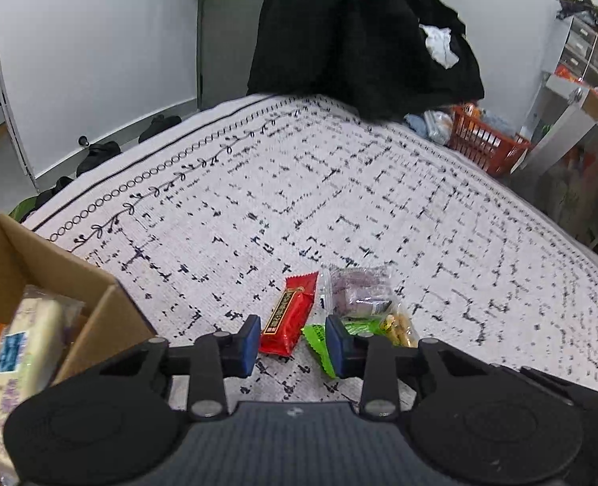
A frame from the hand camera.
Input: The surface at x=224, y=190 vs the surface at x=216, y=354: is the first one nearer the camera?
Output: No.
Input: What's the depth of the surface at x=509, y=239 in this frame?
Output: 0.284 m.
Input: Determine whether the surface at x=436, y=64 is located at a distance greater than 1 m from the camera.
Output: No.
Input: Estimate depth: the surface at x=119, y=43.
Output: 0.792 m.
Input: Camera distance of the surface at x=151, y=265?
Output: 0.217 m.
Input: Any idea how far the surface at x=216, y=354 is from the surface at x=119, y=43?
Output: 1.268 m.
